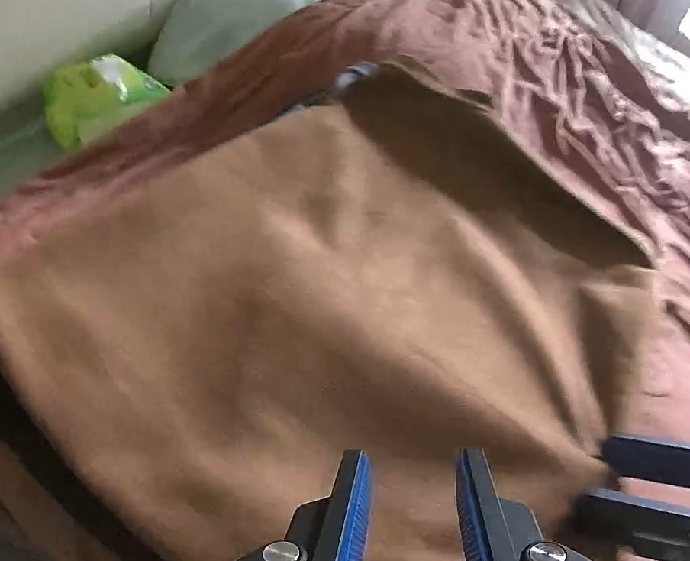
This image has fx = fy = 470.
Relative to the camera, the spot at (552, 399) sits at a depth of 6.5 in.
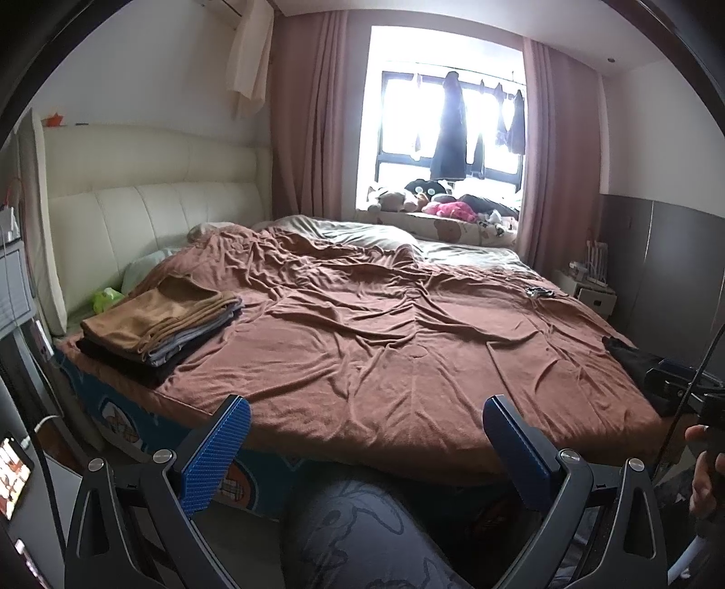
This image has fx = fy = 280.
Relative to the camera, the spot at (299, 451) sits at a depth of 13.1 in.
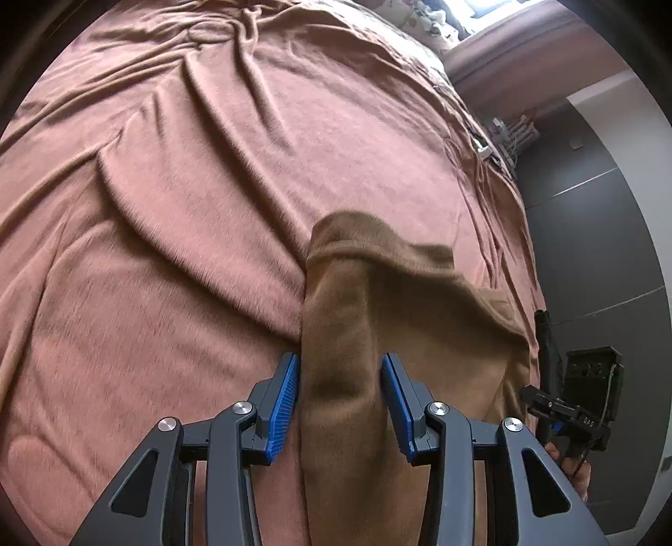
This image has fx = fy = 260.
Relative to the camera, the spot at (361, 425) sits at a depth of 3.7 in.
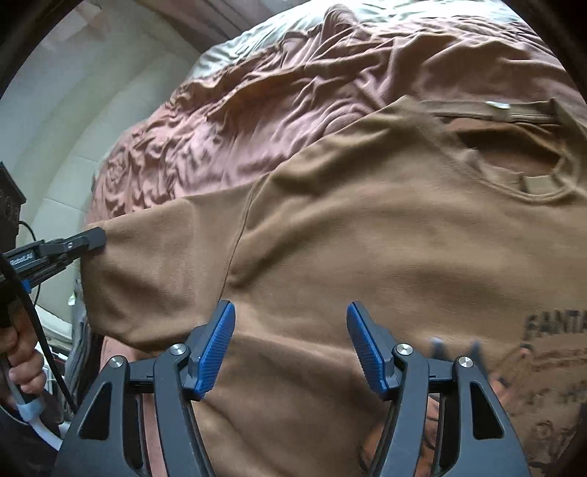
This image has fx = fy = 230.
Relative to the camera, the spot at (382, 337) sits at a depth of 3.2 in.
